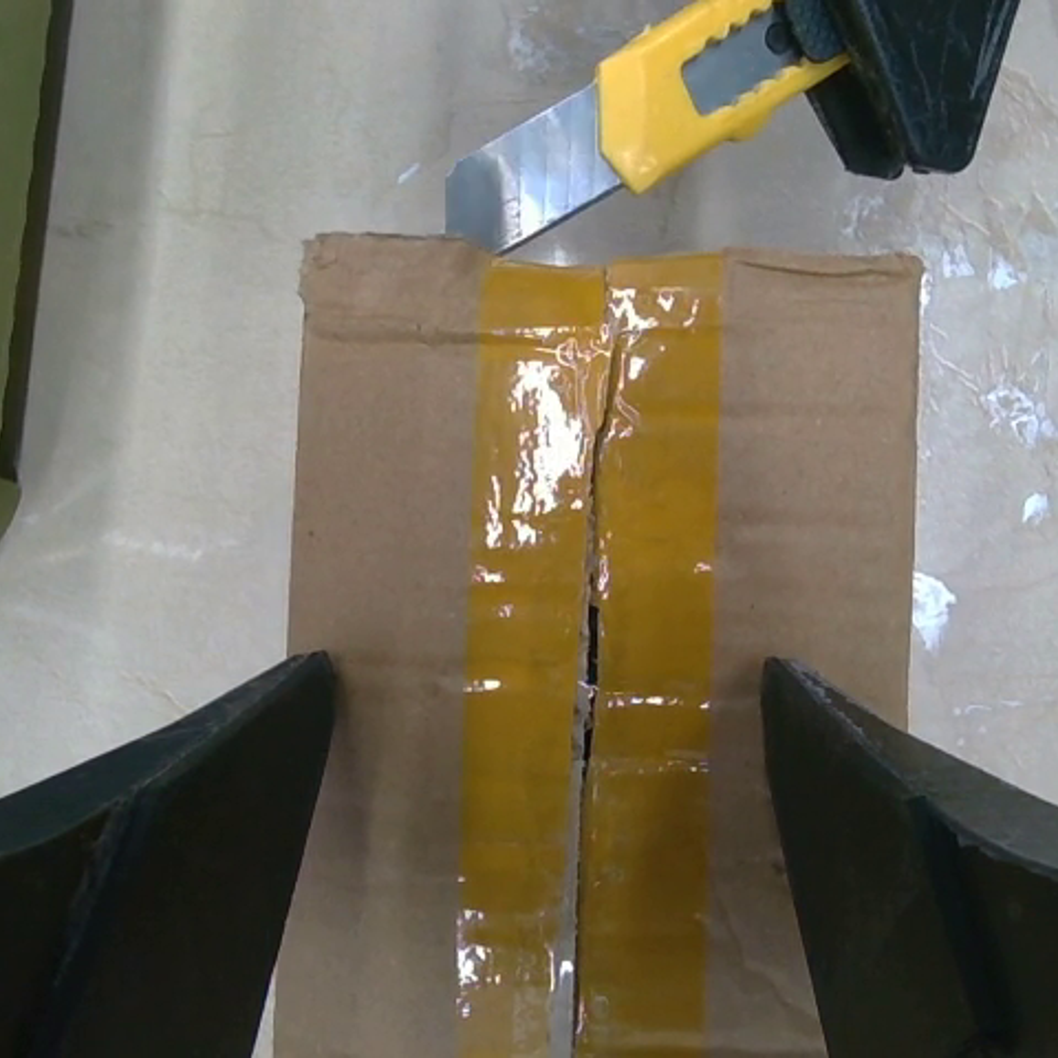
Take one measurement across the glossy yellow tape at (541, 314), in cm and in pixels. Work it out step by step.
True span ≈ 2.0 cm
Edge pixels: (468, 660), (583, 665)
Span in the image = sqrt((583 - 468)^2 + (665 - 660)^2) = 115 px
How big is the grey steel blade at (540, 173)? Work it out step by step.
True span ≈ 3.2 cm
Edge pixels: (447, 227), (599, 140)
Span in the image = sqrt((599 - 447)^2 + (227 - 140)^2) = 175 px
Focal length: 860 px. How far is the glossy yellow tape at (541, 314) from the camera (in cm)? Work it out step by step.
Depth = focal length * true span / span in the image = 860 * 2.0 / 115 = 15.0 cm
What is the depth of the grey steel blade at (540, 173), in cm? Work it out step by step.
Depth = focal length * true span / span in the image = 860 * 3.2 / 175 = 15.7 cm
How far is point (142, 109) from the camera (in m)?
0.29
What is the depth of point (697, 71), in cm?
15.0
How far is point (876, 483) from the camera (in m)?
0.15
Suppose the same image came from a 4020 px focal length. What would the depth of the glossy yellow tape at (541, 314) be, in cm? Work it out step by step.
Depth = focal length * true span / span in the image = 4020 * 2.0 / 115 = 69.9 cm
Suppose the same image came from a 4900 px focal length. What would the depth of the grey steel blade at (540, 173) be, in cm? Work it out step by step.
Depth = focal length * true span / span in the image = 4900 * 3.2 / 175 = 89.6 cm
